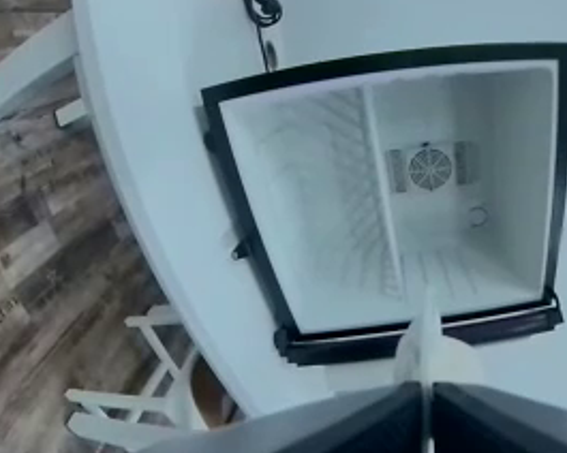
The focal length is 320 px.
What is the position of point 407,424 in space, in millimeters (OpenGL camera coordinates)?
(35, -65, -90)

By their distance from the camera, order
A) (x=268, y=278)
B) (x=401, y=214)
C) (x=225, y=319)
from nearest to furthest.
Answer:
(x=225, y=319) → (x=268, y=278) → (x=401, y=214)

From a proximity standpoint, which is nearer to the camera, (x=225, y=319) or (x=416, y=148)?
(x=225, y=319)

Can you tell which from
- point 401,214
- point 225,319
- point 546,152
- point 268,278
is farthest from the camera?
point 401,214

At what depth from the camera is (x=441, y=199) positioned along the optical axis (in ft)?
1.897

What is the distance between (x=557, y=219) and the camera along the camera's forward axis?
33.4 cm

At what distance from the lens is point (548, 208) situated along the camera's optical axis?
1.091 feet

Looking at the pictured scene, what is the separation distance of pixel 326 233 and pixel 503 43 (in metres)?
0.489

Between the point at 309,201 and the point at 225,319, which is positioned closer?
the point at 225,319

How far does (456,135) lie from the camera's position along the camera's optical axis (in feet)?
1.690

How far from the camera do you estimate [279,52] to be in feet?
2.395

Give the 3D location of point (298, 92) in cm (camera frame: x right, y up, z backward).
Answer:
(1.0, 15.5, -37.6)

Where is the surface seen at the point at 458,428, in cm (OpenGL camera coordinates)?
(4.7, -6.2, -7.7)

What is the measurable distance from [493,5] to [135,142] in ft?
2.463

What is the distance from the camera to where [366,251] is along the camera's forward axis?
676 millimetres

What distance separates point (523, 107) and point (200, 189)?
46.0 cm

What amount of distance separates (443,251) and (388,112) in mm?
297

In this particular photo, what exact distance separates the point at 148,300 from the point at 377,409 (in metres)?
1.337

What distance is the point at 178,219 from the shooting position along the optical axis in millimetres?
394

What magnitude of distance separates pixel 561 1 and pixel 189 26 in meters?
0.805

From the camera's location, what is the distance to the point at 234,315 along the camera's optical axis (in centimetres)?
46.4

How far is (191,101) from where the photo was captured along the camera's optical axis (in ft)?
1.424

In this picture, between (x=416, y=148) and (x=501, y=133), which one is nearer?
(x=501, y=133)
